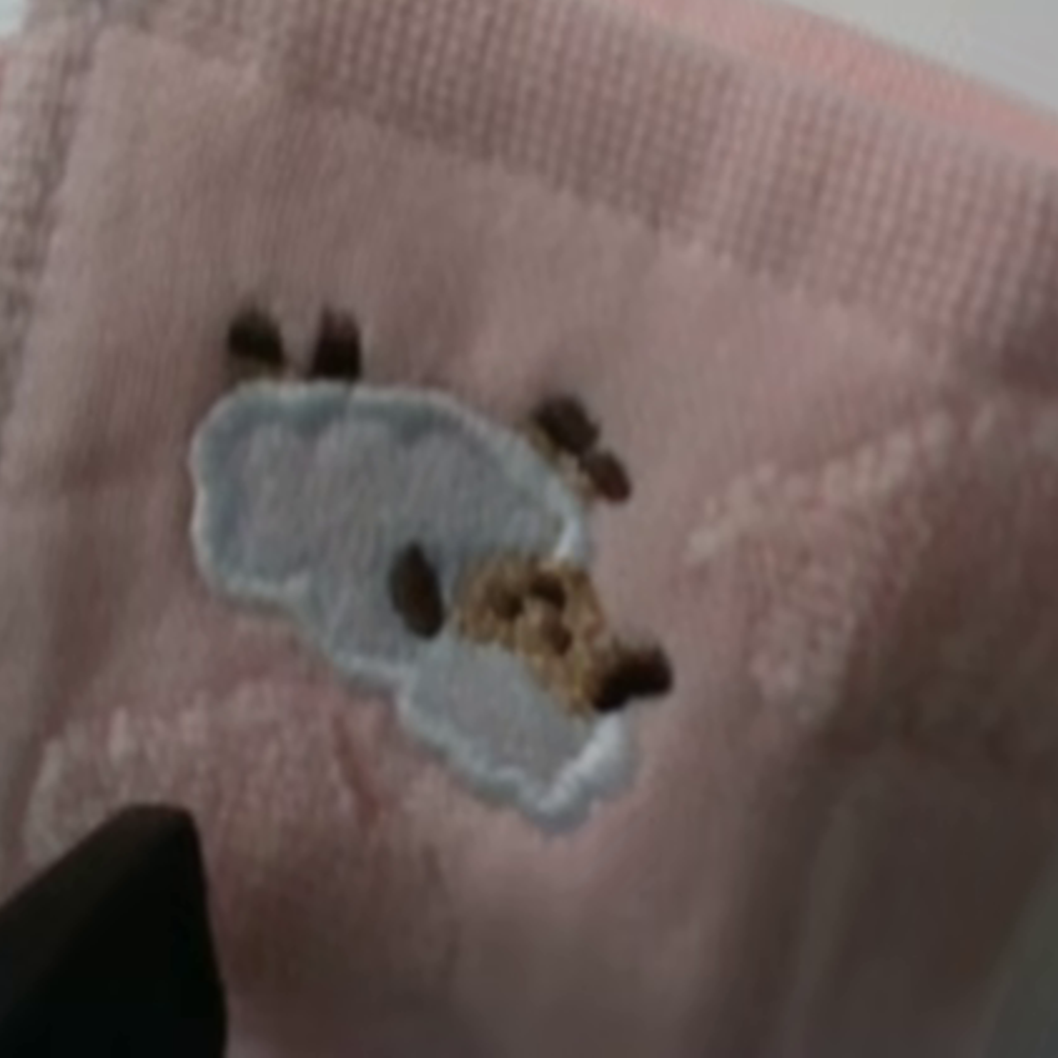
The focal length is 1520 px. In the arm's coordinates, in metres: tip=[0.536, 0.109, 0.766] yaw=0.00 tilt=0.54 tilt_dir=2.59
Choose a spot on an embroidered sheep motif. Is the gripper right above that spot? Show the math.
Embroidered sheep motif: at (434, 590)
Going straight down, the gripper lands at: (707, 829)
Offset right in the image ≈ -0.022 m
Offset up in the image ≈ 0.018 m
Image right, in the arm's axes = (cos(yaw), sin(yaw)) = (cos(0.00), sin(0.00)) = (1.000, 0.000)
Image up, in the arm's axes = (-sin(yaw), cos(yaw)) = (0.000, 1.000)
Move = offset right · image right + offset up · image up = -0.022 · (1.000, 0.000) + 0.018 · (0.000, 1.000) = (-0.022, 0.018) m
New position = tip + move = (0.536, 0.109) + (-0.022, 0.018) = (0.514, 0.127) m
Distance to move = √((-0.022)² + 0.018²) = 0.028 m
Lined up (within 0.02 m)? 0.028 ≥ 0.02, so no
